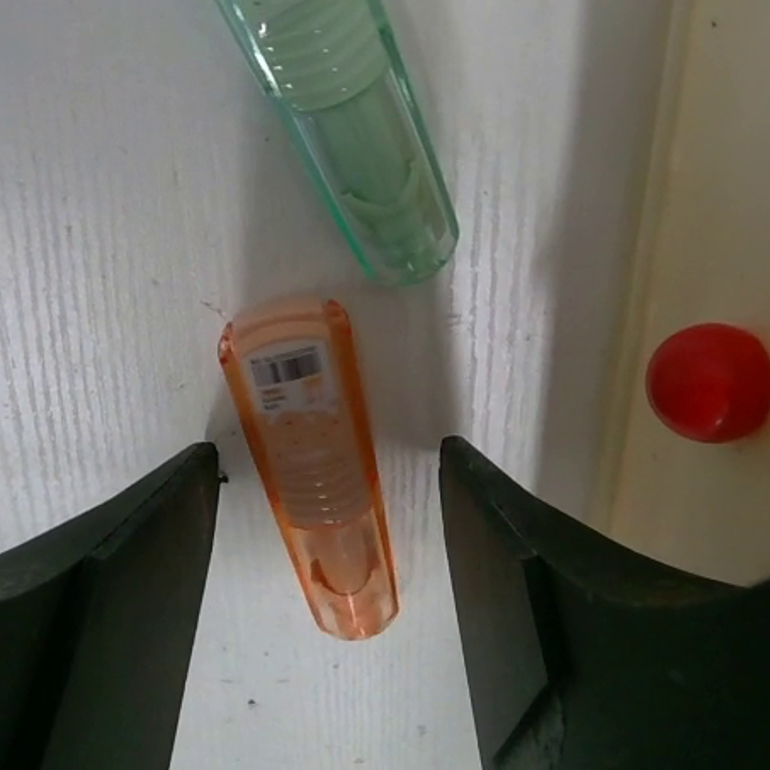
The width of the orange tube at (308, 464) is 2.4 cm.
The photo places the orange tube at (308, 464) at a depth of 13.1 cm.
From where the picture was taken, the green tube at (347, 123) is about 11.8 cm away.
